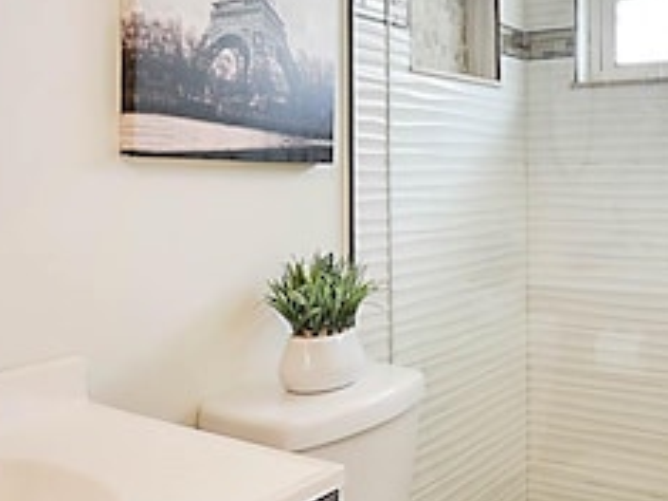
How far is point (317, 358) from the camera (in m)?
1.534
